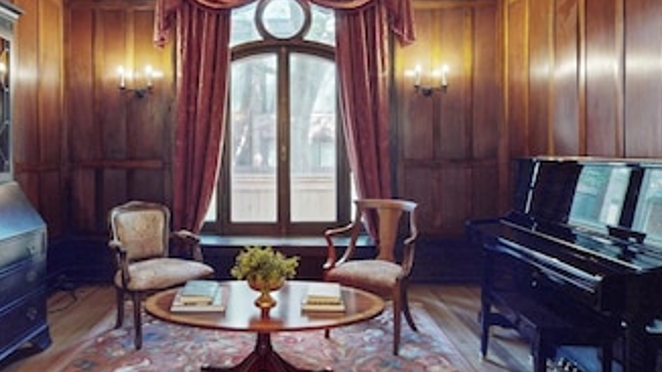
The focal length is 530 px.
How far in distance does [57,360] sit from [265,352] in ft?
4.79

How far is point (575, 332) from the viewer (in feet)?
8.62

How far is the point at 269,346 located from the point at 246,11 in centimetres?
355

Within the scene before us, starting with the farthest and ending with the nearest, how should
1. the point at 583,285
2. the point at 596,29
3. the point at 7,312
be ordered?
1. the point at 596,29
2. the point at 7,312
3. the point at 583,285

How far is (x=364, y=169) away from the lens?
202 inches

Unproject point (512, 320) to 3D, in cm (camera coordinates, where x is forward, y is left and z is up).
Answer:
(354, -112, -83)

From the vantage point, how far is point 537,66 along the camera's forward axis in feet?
15.6

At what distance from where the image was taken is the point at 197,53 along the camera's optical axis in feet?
16.3

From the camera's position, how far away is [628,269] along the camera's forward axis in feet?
7.95

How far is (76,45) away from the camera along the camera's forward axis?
497cm

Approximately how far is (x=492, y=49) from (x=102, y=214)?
416 cm

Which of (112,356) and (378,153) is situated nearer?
(112,356)

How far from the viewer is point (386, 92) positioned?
17.1ft

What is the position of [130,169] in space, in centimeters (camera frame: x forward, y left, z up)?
(510, 199, 17)

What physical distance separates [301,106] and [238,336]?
2.42 m

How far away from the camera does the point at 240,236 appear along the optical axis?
5298mm

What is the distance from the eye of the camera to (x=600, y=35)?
3838mm

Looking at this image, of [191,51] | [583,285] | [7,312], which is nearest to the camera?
[583,285]

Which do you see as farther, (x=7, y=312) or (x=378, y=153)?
(x=378, y=153)

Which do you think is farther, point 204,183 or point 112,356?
point 204,183

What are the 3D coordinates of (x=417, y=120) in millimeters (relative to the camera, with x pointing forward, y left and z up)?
(5318, -824, 653)

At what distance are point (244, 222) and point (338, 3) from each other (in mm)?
2344

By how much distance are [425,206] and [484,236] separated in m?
1.59
